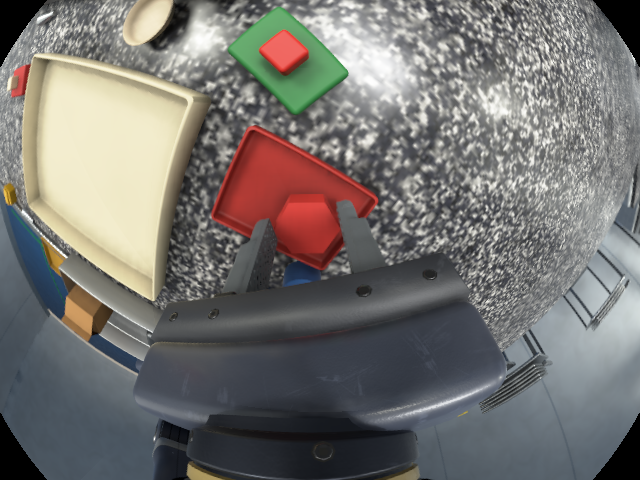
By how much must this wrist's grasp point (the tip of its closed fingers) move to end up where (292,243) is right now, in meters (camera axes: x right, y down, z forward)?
(-0.010, 0.016, 0.006)

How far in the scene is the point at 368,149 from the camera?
0.165 metres

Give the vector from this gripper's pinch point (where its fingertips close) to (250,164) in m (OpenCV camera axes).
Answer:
(-0.046, -0.049, 0.010)

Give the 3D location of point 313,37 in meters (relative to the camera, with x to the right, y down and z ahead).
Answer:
(-0.004, -0.132, 0.099)

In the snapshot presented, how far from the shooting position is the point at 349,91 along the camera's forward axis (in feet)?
0.455

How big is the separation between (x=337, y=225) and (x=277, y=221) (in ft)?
0.143

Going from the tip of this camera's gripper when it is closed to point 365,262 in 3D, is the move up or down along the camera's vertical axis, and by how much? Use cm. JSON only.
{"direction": "down", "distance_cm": 2.2}

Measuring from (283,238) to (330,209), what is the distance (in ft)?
0.132

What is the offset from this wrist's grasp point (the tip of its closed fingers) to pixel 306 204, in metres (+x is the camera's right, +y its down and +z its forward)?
(0.001, -0.011, -0.010)

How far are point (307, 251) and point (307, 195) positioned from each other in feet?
0.138

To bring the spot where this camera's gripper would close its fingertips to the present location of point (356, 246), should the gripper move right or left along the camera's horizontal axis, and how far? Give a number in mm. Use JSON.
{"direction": "right", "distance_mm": 27}

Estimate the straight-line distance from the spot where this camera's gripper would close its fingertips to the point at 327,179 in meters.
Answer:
0.045

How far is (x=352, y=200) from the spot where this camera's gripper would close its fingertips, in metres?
0.054

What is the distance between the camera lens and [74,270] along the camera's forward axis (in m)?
0.191

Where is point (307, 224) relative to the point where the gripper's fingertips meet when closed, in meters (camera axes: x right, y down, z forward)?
(0.001, 0.002, -0.002)

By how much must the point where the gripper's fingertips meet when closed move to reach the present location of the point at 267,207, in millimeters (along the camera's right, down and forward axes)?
(-36, -16, 32)

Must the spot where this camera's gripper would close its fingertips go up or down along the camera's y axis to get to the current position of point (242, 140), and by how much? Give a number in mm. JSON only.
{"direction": "up", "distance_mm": 61}

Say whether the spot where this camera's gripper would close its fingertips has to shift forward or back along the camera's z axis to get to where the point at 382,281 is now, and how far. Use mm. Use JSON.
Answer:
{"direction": "back", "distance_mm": 93}

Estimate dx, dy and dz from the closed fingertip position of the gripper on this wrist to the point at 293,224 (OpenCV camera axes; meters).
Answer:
(-0.008, 0.002, -0.002)

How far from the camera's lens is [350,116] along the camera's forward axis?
0.150 meters
